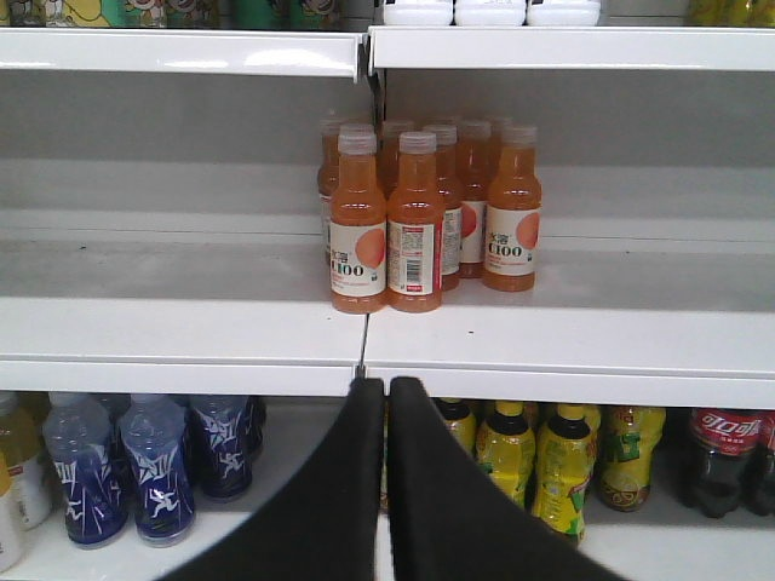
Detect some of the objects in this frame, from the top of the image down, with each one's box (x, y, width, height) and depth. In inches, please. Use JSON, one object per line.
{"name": "orange juice bottle", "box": [457, 120, 35, 158], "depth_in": 28.6}
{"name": "orange juice bottle", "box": [378, 120, 36, 79], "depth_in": 25.9}
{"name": "orange juice bottle", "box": [424, 125, 39, 165], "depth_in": 26.5}
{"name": "orange juice bottle", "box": [483, 126, 58, 166], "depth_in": 27.2}
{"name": "orange juice bottle", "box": [329, 126, 57, 187], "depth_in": 24.8}
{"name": "orange juice bottle", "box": [388, 132, 58, 180], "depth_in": 25.0}
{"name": "yellow plastic bottle", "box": [0, 391, 52, 138], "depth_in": 28.3}
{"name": "blue plastic bottle", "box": [44, 392, 83, 156], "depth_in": 26.9}
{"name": "blue plastic bottle", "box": [120, 393, 75, 153], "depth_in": 27.1}
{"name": "blue plastic bottle", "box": [190, 395, 62, 107], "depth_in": 31.2}
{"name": "yellow plastic bottle", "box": [476, 401, 60, 107], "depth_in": 26.7}
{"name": "yellow plastic bottle", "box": [532, 403, 60, 140], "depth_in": 26.4}
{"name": "yellow plastic bottle", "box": [598, 405, 68, 107], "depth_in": 29.3}
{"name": "dark cola bottle", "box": [684, 408, 78, 110], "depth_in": 29.1}
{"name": "dark cola bottle", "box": [745, 410, 30, 106], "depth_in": 30.2}

